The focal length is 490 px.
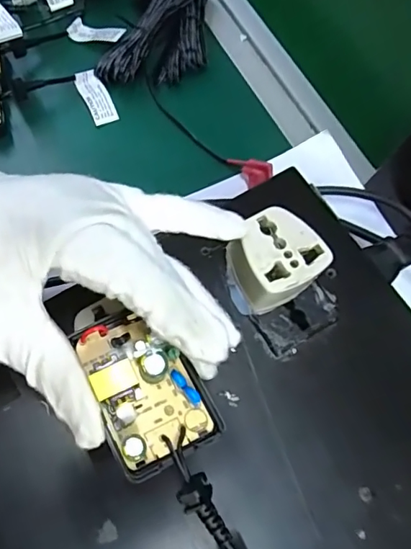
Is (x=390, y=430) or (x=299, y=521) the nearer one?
(x=299, y=521)

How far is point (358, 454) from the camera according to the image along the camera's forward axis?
0.245m

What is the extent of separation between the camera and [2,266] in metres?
0.166

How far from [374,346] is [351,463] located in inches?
2.26

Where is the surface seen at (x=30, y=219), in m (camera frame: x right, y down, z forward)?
(-0.064, -0.020, 0.167)

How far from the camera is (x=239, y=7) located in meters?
0.406

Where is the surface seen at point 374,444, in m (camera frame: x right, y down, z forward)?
(0.073, 0.077, 0.248)

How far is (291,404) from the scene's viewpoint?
0.809 ft

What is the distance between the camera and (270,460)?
0.236 meters

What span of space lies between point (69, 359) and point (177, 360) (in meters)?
0.040

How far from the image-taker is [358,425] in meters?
0.249

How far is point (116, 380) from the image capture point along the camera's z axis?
171 millimetres

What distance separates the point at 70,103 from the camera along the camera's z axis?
1.177 feet

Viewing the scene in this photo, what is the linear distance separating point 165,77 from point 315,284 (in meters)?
0.193

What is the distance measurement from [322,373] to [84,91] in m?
0.250

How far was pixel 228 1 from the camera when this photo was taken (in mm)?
402

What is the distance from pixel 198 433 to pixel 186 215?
0.311ft

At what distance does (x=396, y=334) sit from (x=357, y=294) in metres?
0.027

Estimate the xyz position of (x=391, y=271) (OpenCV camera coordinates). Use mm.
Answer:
(96, -3, 296)
